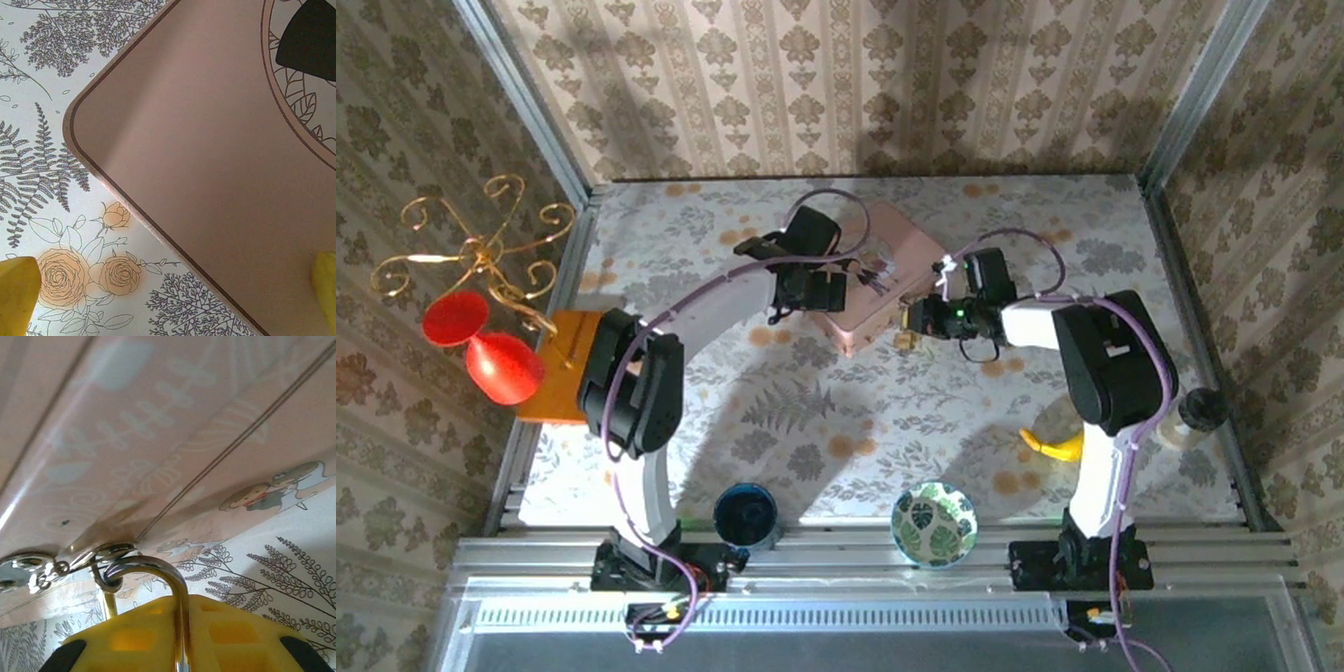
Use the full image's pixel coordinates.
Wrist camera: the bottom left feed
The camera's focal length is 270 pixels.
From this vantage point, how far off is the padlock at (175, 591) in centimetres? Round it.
8 centimeters
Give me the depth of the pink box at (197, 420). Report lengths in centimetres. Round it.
3 centimeters
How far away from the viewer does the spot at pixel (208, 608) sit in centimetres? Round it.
8 centimeters
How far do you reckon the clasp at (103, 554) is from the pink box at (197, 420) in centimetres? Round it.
4 centimeters
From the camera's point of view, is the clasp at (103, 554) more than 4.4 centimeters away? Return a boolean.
True
